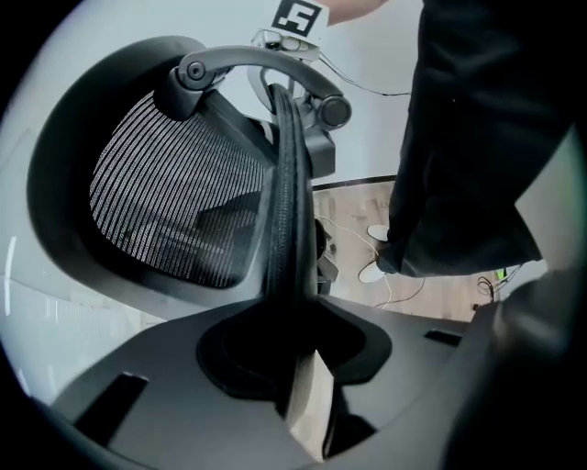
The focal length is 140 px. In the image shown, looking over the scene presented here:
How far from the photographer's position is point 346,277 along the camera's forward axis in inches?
37.82

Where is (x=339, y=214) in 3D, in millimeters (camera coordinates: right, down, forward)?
(405, -158, 1153)

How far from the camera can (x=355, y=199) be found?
1.149m

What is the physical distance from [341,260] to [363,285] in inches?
9.83

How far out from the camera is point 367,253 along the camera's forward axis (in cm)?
96.8

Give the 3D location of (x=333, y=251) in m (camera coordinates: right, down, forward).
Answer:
(0.320, 0.146, 1.064)

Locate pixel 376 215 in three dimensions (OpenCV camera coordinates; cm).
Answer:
(69.2, -14.4, 104.0)

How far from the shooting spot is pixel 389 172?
3.409 feet

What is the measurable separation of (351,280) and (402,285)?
14.79 inches

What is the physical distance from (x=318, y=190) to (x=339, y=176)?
0.807ft

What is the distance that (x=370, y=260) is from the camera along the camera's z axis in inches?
37.08

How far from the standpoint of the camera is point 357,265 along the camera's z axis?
963 mm

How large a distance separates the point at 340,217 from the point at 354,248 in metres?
0.292

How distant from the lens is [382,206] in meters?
1.048

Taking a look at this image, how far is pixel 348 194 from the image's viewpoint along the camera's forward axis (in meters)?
1.189

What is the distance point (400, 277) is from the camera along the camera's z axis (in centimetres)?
82.6

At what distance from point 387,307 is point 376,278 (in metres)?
0.226
